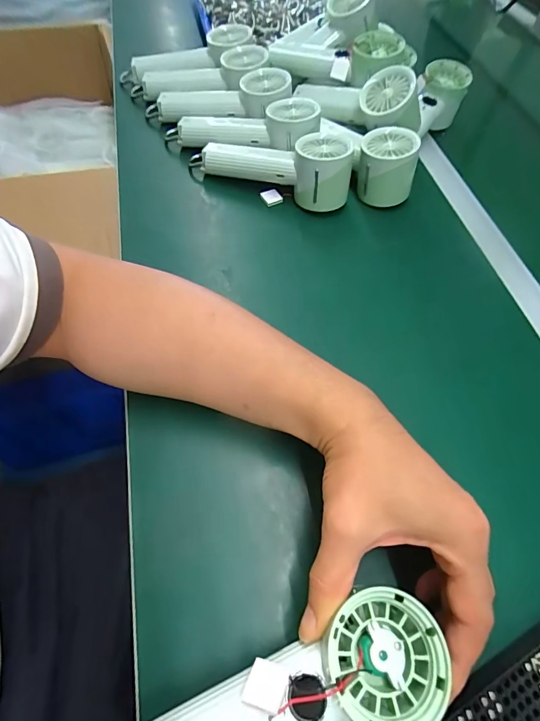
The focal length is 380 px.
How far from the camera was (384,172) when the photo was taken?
41.2cm

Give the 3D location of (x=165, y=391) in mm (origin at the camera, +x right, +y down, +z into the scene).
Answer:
(-81, 24, 295)

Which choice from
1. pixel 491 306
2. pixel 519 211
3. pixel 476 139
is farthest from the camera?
pixel 519 211

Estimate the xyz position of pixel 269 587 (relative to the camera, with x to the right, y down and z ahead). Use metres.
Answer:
(-0.001, 0.152, 0.256)

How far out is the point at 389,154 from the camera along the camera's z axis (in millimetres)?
412

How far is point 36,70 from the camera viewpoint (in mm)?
863

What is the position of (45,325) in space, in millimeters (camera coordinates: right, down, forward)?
(-169, -26, 288)

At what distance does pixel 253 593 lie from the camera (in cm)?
25.3

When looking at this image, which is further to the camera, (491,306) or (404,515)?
(491,306)

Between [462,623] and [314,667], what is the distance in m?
0.08

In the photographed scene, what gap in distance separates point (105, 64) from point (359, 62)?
0.56 meters

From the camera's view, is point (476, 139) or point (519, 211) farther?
point (519, 211)

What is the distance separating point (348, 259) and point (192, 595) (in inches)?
13.80

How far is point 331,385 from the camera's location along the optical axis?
0.25m

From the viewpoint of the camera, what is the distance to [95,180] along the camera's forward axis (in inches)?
19.10

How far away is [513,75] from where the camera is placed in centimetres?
89.9

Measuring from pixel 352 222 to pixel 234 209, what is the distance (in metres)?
0.14

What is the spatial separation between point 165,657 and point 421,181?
1.633ft

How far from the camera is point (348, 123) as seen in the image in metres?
0.49

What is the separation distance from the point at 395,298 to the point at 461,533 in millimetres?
289

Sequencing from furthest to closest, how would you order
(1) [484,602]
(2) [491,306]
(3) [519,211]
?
(3) [519,211], (2) [491,306], (1) [484,602]

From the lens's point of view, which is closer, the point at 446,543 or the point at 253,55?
the point at 446,543

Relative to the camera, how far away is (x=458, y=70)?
1.717 ft
